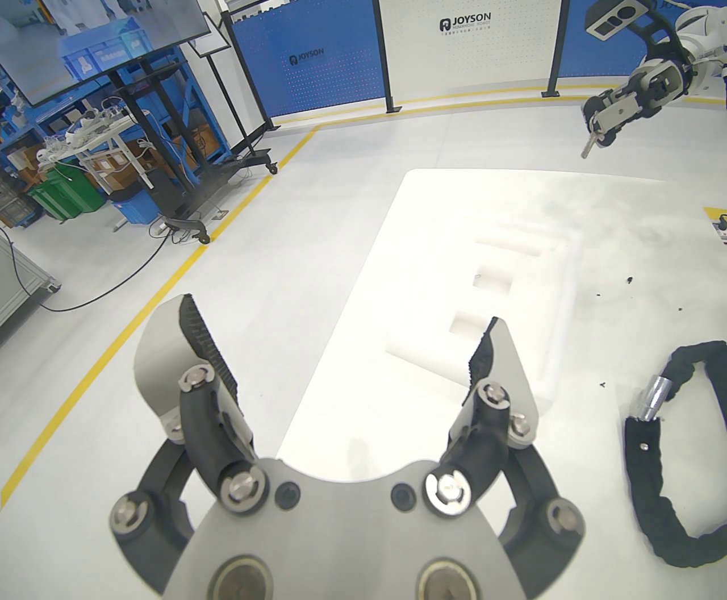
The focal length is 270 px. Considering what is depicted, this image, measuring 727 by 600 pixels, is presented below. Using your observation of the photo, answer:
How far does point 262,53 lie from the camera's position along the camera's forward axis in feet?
8.948

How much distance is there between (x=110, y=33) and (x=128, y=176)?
1.311 m

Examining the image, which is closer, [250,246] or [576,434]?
[576,434]

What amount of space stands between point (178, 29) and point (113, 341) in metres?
1.992

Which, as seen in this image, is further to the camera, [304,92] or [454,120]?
[304,92]

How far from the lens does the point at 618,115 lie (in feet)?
0.883

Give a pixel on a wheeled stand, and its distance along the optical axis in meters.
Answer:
[195,199], 2.098 meters

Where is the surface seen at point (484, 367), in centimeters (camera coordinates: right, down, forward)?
(5.0, 2.2, 9.8)

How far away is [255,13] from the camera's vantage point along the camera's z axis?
2.440 m

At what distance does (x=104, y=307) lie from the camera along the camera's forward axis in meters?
1.714

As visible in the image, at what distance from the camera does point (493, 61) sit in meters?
2.250

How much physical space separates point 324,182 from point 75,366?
1.982m

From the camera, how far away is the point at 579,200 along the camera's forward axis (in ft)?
1.677

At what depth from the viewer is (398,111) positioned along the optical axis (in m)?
2.762

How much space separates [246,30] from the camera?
8.415 feet

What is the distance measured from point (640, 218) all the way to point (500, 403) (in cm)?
64.5

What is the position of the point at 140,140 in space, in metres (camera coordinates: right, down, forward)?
(-1.624, -1.293, 2.018)

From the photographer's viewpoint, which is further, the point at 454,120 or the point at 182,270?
the point at 454,120
